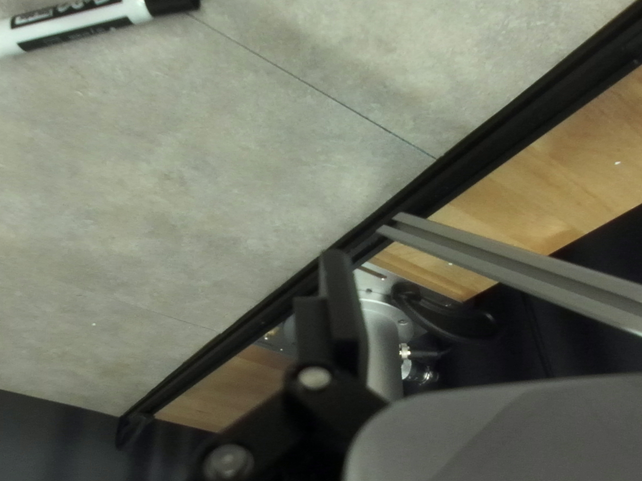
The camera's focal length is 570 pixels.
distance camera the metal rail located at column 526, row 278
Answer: 31cm
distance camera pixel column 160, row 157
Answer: 38cm
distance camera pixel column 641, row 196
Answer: 41cm
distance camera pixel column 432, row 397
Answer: 8cm
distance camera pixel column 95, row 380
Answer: 70cm
